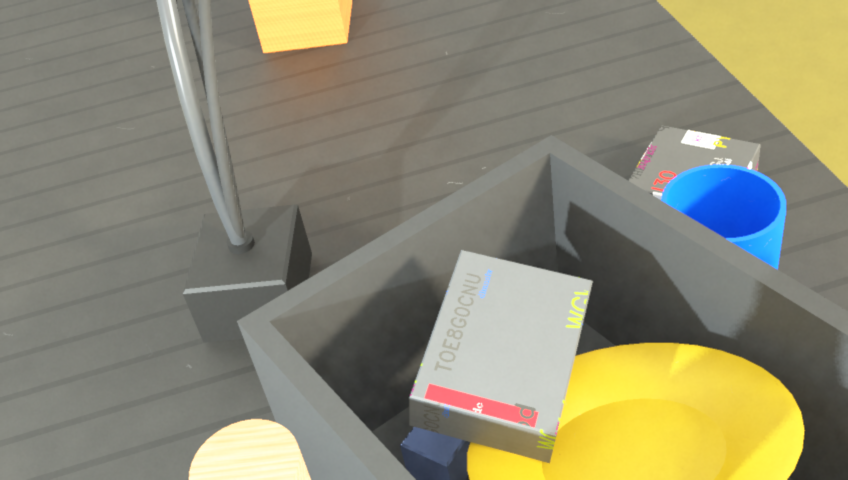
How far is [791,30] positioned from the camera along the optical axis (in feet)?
7.872

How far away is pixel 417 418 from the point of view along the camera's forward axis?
0.436 m

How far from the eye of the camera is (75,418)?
1.938 ft

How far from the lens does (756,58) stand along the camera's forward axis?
91.77 inches

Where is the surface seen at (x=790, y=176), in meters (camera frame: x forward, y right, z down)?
(0.664, 0.250, -0.043)

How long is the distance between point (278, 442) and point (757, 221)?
15.33 inches

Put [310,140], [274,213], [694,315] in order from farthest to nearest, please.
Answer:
[310,140] > [274,213] > [694,315]

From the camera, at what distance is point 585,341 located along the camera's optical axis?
576 millimetres

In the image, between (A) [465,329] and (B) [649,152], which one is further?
(B) [649,152]

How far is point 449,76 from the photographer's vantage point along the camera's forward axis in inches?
32.13

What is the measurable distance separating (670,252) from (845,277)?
17.4 cm

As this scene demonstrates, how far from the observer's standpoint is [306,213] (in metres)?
0.707

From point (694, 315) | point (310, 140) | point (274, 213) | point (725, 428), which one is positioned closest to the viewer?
point (725, 428)

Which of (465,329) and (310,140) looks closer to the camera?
(465,329)

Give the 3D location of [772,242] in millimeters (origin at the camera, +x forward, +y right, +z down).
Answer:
(524, 188, 1)

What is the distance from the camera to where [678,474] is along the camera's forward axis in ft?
1.327

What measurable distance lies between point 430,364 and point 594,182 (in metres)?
0.139

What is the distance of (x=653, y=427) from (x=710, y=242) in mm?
91

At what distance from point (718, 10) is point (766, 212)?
6.948 feet

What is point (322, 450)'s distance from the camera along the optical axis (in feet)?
1.467

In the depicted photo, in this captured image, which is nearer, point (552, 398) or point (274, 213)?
point (552, 398)

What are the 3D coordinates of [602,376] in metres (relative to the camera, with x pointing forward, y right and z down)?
(0.471, 0.086, 0.066)

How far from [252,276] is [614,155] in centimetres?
28.1
